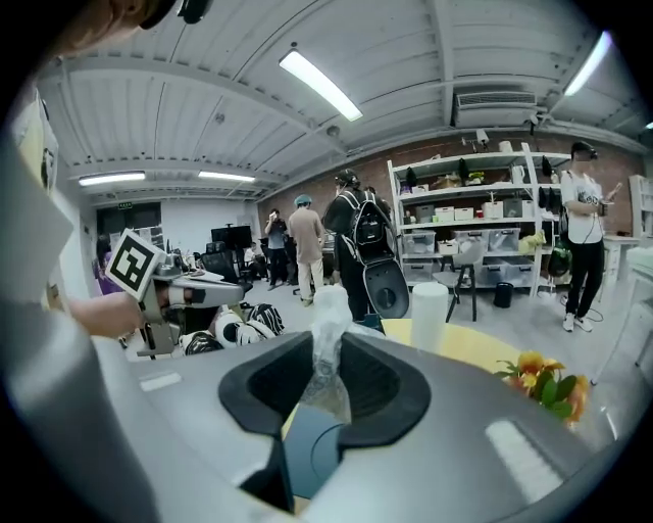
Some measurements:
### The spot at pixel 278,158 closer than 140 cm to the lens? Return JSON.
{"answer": false}

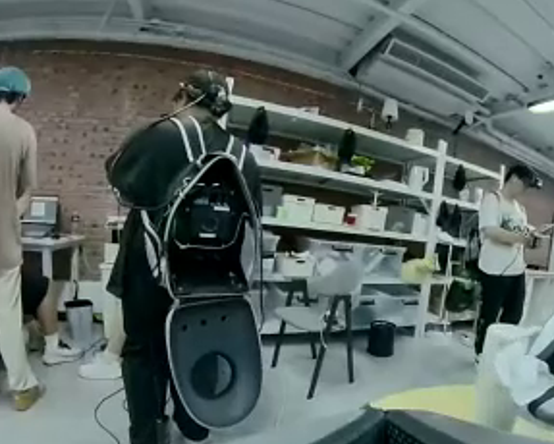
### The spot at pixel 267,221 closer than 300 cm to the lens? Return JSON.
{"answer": true}

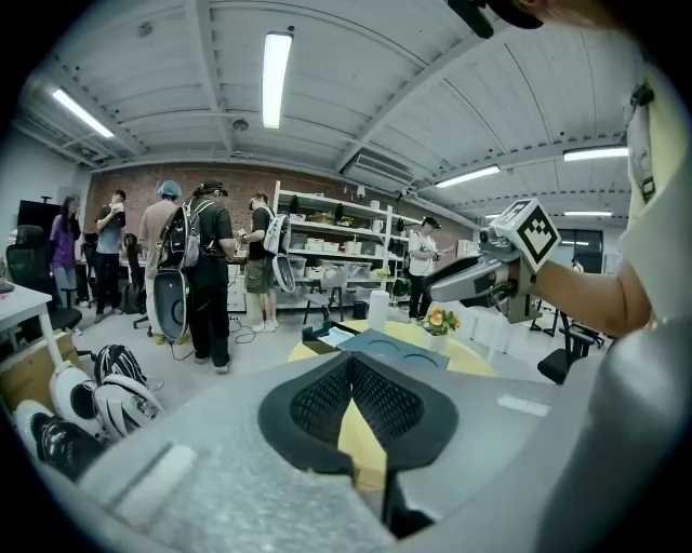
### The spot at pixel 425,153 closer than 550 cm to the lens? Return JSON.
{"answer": true}

